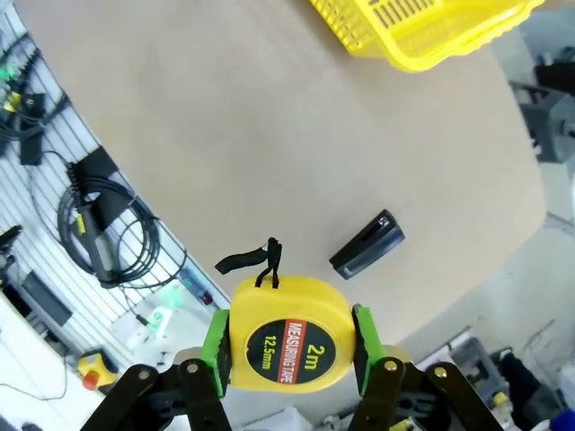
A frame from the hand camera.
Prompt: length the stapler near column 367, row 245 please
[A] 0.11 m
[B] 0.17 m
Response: A

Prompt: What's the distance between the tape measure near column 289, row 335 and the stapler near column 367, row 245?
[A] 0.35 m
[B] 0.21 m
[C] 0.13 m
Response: A

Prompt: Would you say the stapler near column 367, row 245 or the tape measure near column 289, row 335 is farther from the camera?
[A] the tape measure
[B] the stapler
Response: B

